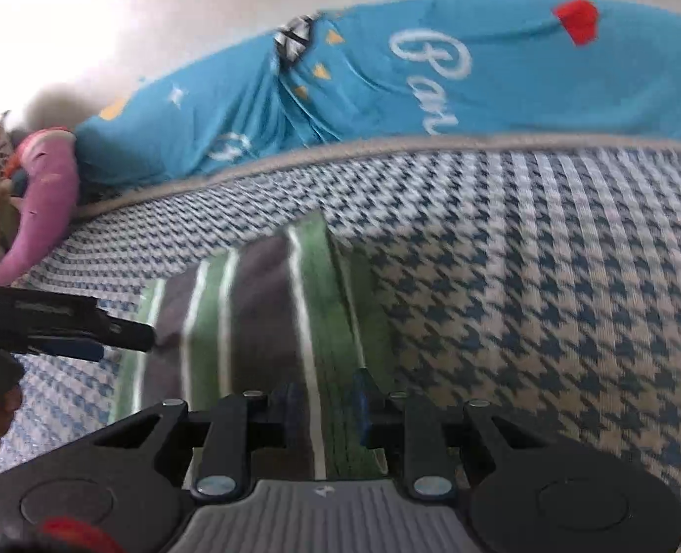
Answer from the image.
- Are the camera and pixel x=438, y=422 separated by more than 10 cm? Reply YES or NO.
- NO
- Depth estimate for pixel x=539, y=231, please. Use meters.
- 0.245 m
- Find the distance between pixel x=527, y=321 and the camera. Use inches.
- 7.9 in
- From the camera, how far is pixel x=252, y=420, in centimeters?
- 8.8 cm
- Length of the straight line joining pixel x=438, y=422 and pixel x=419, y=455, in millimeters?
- 16 mm
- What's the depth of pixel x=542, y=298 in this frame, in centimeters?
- 20.8 cm
